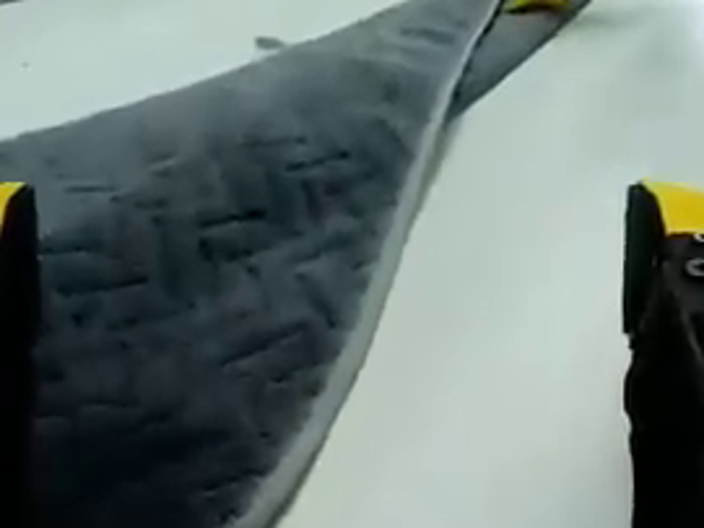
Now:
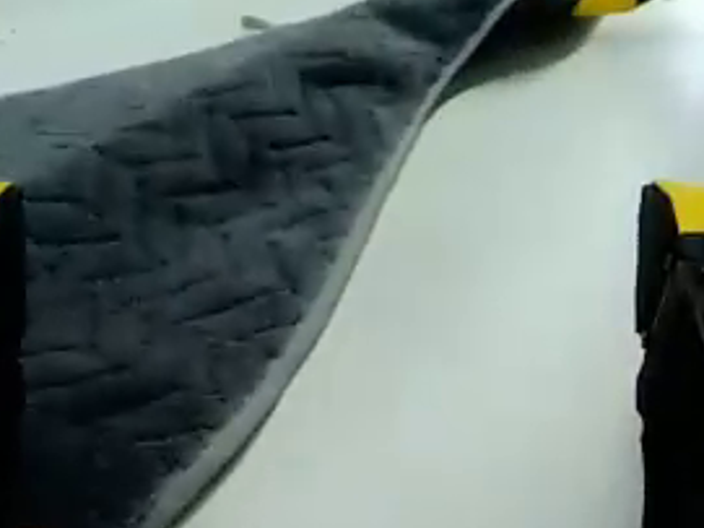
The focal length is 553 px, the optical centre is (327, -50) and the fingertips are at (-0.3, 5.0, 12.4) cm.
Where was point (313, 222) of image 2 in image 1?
[340, 250]
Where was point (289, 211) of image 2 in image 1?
[316, 241]
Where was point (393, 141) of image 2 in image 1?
[414, 156]
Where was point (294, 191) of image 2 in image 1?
[320, 218]
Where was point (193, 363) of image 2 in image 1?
[237, 407]
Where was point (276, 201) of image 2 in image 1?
[302, 230]
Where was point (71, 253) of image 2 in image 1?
[97, 301]
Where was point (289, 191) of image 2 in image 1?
[314, 218]
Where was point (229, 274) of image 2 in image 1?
[262, 311]
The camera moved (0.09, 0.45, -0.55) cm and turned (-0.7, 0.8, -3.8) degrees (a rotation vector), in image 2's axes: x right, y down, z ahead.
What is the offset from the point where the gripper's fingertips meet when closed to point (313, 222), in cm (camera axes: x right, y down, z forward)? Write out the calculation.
Same point in image 1: (340, 250)
Lens distortion: too large to triangulate
Depth by eye: about 17.4 cm
Right of the camera: about -0.5 cm
Down from the camera: about 9.3 cm
From the fingertips = (right, down, depth) - fingertips = (-0.5, 9.3, 17.4) - (-0.3, 5.0, 12.4) = (-0.2, 4.3, 5.0) cm
Would the fingertips close on that exact spot? no
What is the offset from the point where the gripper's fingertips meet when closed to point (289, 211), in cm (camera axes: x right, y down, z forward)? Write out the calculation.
Same point in image 1: (316, 241)
Lens distortion: too large to triangulate
Depth by eye: about 17.9 cm
Right of the camera: about -1.3 cm
Down from the camera: about 9.2 cm
From the fingertips = (right, down, depth) - fingertips = (-1.3, 9.2, 17.9) - (-0.3, 5.0, 12.4) = (-1.0, 4.2, 5.5) cm
Would the fingertips close on that exact spot? no
